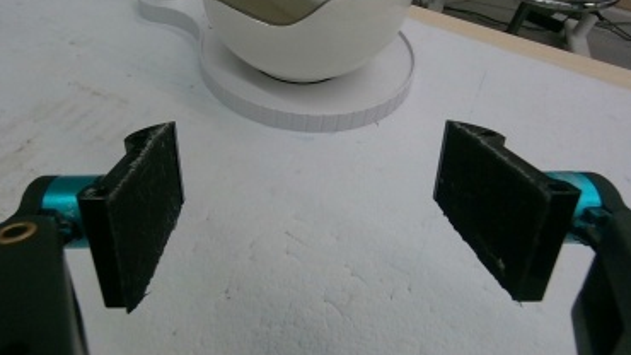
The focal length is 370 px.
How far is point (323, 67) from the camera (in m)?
0.22
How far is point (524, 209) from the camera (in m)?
0.08
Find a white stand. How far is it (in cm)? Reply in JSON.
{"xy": [336, 104], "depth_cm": 24.5}
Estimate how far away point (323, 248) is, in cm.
18.9
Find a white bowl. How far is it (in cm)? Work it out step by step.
Location: (306, 41)
Endpoints: (210, 21), (401, 21)
Apparent size = 401 - 210 = 191 px
Actual size ≈ 11.4 cm
Distance from the camera = focal length · actual size / apparent size = 370 · 11.4 / 191 = 22.1 cm
